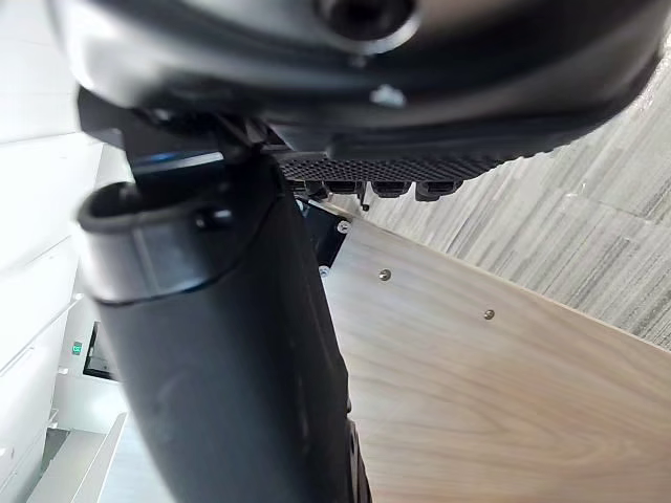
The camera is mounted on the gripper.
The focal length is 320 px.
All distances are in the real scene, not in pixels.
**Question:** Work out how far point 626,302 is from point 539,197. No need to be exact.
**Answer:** 44 cm

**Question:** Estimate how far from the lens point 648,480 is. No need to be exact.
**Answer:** 30 cm

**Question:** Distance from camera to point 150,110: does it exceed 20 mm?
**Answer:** Yes

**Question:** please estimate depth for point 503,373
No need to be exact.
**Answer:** 22 cm

